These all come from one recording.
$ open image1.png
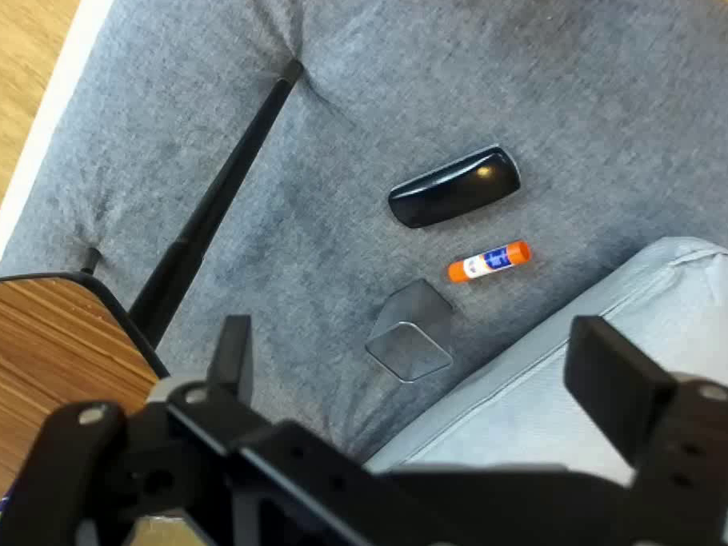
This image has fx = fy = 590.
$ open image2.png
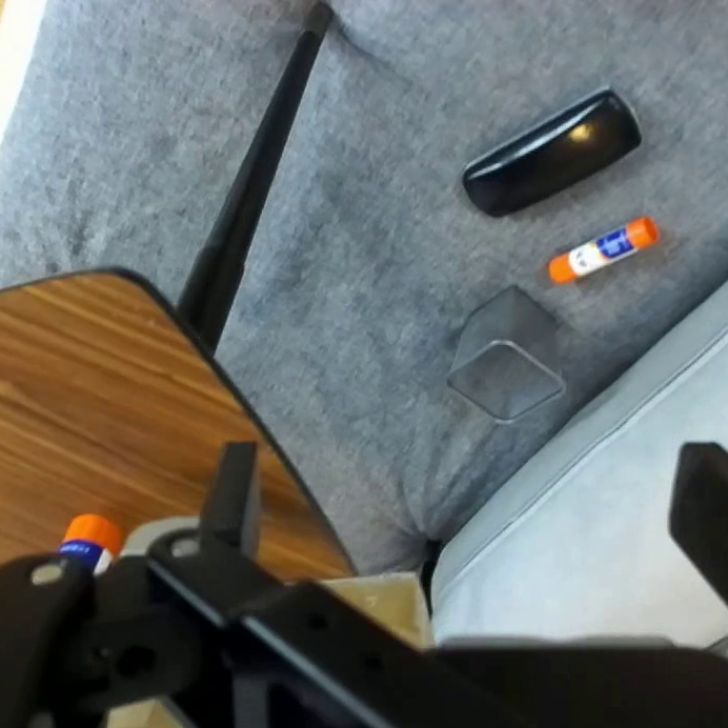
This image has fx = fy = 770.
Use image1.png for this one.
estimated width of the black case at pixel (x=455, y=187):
6.3 centimetres.
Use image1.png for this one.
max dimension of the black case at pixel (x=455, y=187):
15.6 centimetres.
